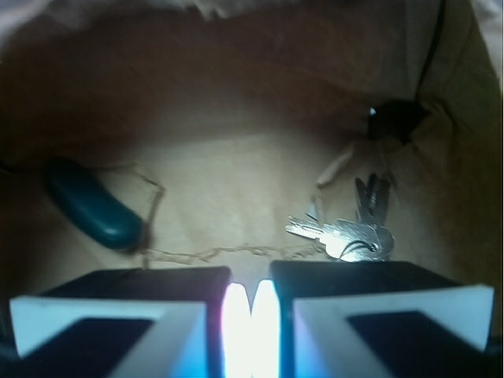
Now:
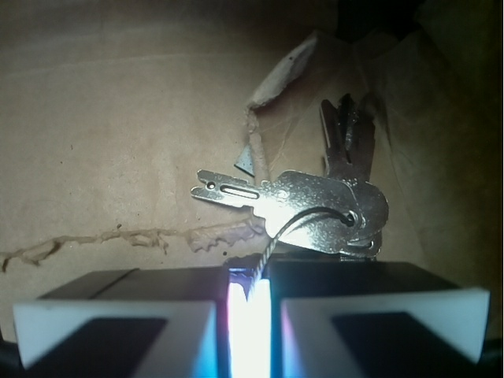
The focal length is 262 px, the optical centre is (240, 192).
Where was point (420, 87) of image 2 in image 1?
[415, 172]
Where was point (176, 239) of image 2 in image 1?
[275, 252]
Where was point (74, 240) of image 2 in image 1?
[224, 250]
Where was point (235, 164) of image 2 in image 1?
[306, 212]
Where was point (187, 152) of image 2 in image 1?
[280, 206]
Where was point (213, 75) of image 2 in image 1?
[294, 162]
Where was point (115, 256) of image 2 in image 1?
[244, 259]
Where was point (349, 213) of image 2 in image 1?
[372, 244]
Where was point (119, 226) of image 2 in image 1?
[246, 243]
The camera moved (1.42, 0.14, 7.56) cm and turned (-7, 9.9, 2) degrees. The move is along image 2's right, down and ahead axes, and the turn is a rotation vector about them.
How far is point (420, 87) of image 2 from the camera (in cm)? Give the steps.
In image 1: (415, 172)
Lens distortion: too large to triangulate
Depth ≈ 8.2 cm
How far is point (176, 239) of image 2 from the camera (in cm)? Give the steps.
In image 1: (275, 252)
Lens distortion: small
With the camera's turn undone = (275, 252) rotated by (7, -9.9, -2) degrees = (231, 218)
Shift in x = 231 − 176 = 55 px
Pixels from centre = 231 − 240 = -9 px
Depth = (focal length × move right − pixels from centre × move ahead) / shift = (262 × 1.42 − (-9) × 7.56) / 55 = (372.04 − (-68.04)) / 55 = 440.08 / 55 = 8.0 cm
